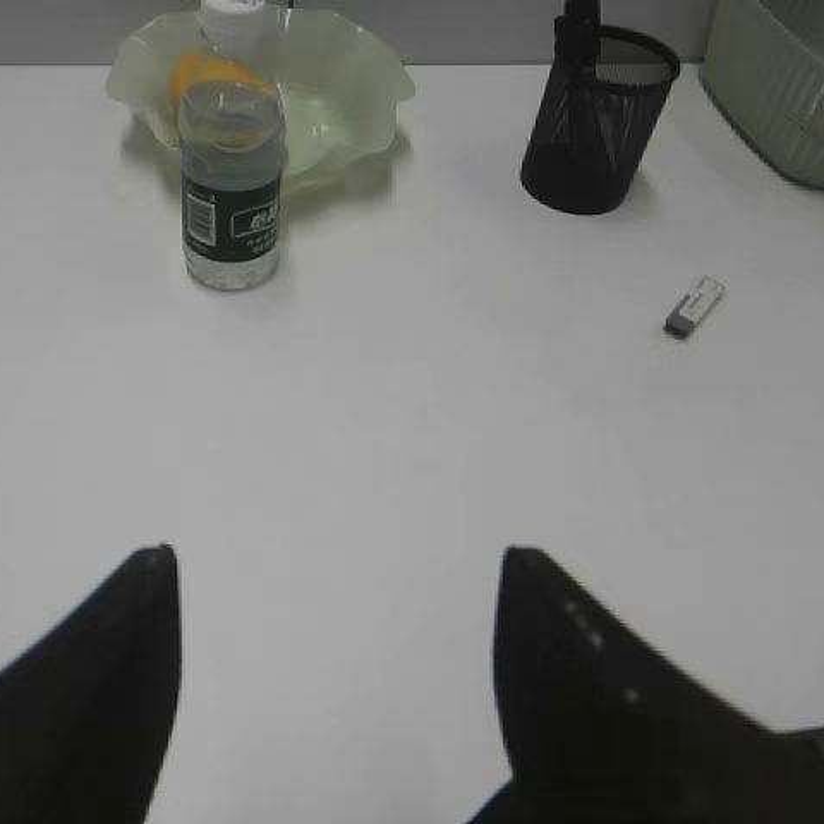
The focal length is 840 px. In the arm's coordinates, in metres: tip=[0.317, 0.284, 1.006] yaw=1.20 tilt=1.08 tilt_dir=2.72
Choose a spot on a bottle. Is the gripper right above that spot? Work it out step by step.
Bottle: pixel (232, 110)
Where the gripper would land: below the image
Offset right in the image ≈ -0.040 m
Offset up in the image ≈ 0.351 m
Image right, in the arm's axes = (cos(yaw), sin(yaw)) = (cos(1.20), sin(1.20)) = (0.362, 0.932)
Image up, in the arm's axes = (-sin(yaw), cos(yaw)) = (-0.932, 0.362)
Move = offset right * image right + offset up * image up = -0.040 * (0.362, 0.932) + 0.351 * (-0.932, 0.362) = (-0.342, 0.090) m
Target = tip + move = (0.317, 0.284) + (-0.342, 0.090) = (-0.025, 0.374) m
Length of the move = sqrt((-0.342)^2 + 0.090^2) = 0.354 m
Lined up (within 0.02 m)? 0.354 >= 0.02, so no
